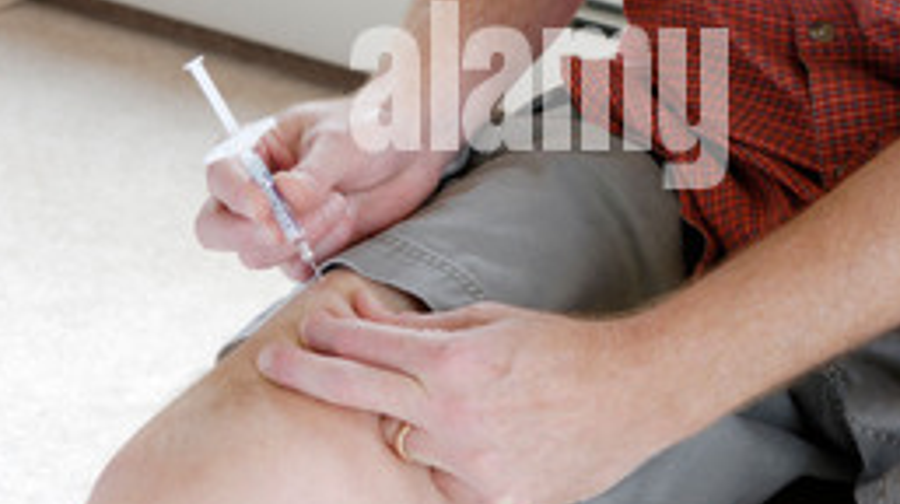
Q: How far is the syringe @ <250, 162> from me, looking through this camera?
a. 1.3 meters
b. 1.9 meters
c. 3.0 meters
A: a. 1.3 meters
Q: Hey, which is nearer the camera, point <159, 82> or point <457, 222>?
a. point <159, 82>
b. point <457, 222>
A: b. point <457, 222>
Q: Report the depth value at point <435, 183>.
a. 1.3 meters
b. 2.0 meters
c. 0.9 meters
A: a. 1.3 meters
Q: What's the camera's distance to point <569, 439>?
a. 1.1 meters
b. 0.8 meters
A: a. 1.1 meters
Q: Can you measure the syringe @ <250, 162> to point <457, 222>? No need to be exact.
A: 0.1 meters.
